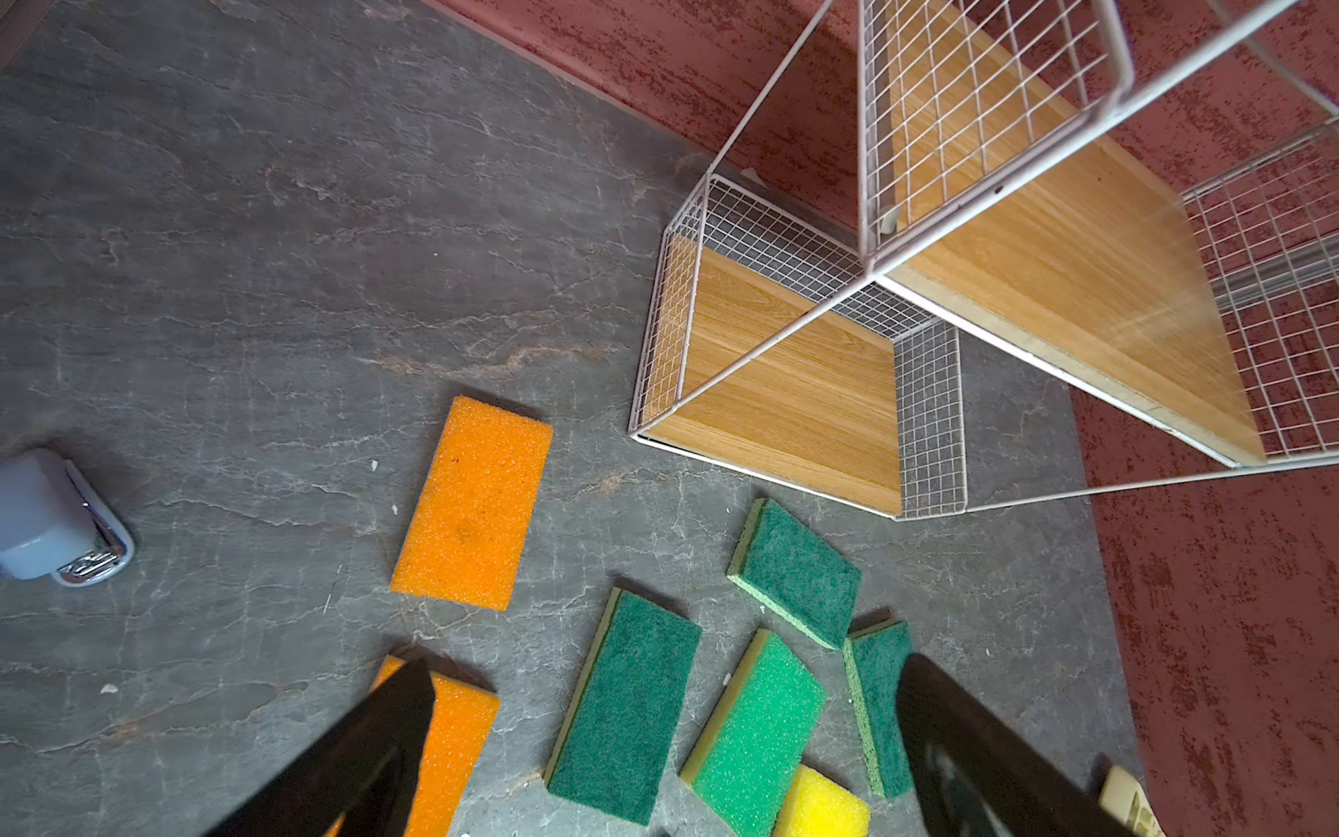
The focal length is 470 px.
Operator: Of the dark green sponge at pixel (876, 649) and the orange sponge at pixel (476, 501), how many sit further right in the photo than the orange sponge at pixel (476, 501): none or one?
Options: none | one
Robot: one
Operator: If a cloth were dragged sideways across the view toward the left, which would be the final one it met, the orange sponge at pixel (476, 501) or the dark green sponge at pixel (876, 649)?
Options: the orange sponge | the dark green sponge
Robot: the orange sponge
